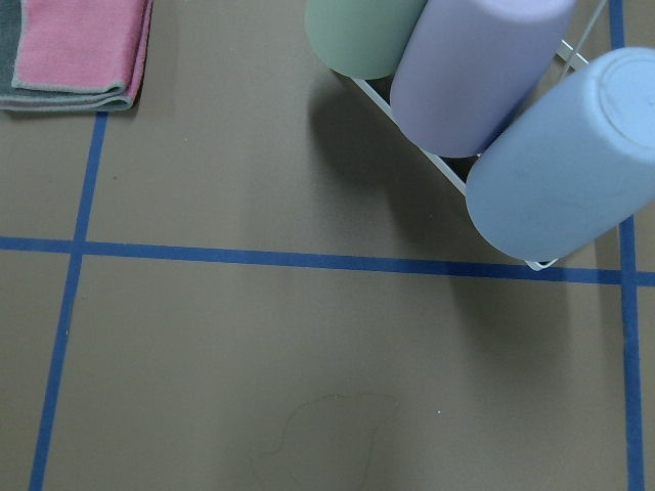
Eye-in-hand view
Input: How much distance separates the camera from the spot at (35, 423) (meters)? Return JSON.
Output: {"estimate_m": 0.342}
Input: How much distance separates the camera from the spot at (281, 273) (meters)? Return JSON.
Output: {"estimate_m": 0.347}
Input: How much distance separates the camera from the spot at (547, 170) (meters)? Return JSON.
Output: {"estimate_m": 0.207}
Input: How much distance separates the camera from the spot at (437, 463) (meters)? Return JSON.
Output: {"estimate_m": 0.314}
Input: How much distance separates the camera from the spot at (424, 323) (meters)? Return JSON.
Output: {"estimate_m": 0.331}
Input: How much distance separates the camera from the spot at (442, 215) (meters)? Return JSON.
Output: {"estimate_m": 0.344}
